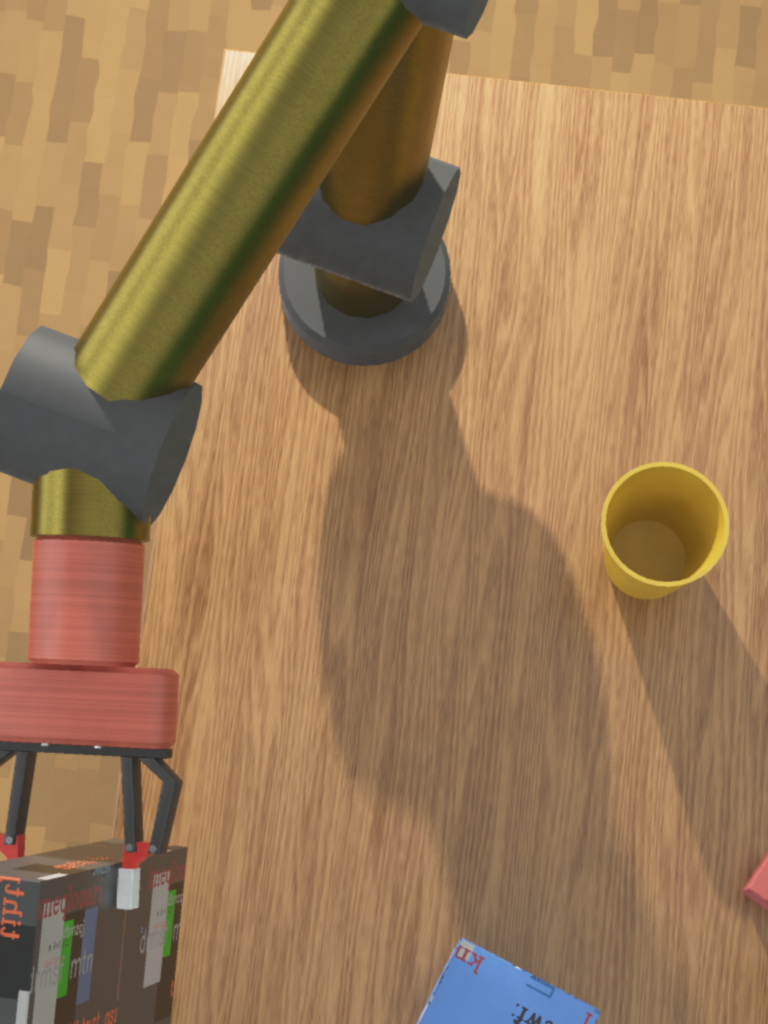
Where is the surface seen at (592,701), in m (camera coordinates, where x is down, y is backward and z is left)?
(0.135, -1.575, -0.148)

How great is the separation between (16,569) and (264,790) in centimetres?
93.1

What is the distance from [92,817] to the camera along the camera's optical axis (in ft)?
7.736

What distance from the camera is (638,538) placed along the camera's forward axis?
160.0 cm

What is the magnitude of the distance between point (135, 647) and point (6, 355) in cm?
118.4

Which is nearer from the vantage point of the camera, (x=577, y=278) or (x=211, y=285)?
(x=211, y=285)

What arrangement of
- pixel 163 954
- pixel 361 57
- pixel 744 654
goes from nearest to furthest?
pixel 361 57
pixel 163 954
pixel 744 654

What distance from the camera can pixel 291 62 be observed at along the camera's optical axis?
4.150 feet

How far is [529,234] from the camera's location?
1661mm

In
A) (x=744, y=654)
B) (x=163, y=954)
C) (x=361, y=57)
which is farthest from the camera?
(x=744, y=654)

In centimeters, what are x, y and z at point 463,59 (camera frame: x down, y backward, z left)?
(-52.5, -257.5, -9.2)

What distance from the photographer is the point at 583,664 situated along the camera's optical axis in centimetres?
158.1

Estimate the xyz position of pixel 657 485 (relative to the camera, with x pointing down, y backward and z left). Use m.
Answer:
(-0.018, -1.541, -0.190)

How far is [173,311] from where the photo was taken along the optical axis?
1.314 m

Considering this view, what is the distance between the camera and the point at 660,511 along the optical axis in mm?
1584

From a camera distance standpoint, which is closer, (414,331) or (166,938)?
(166,938)

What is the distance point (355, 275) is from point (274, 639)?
27.5 cm

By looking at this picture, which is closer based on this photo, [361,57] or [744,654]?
[361,57]

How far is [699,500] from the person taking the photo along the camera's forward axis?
1532 millimetres

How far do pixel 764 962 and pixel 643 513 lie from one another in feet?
1.065

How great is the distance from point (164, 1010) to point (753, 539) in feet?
1.752

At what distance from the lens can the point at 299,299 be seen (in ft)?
5.283

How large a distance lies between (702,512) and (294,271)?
34.4cm
